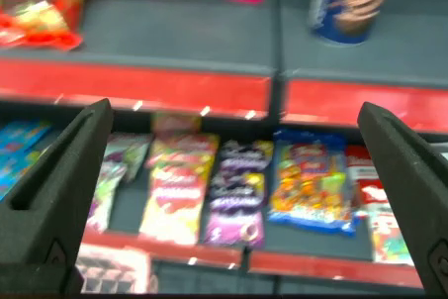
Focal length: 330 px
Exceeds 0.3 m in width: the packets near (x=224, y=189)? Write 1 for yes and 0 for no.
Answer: 0
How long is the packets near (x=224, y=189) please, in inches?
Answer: 9 in
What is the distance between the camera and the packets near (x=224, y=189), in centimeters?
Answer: 68 cm
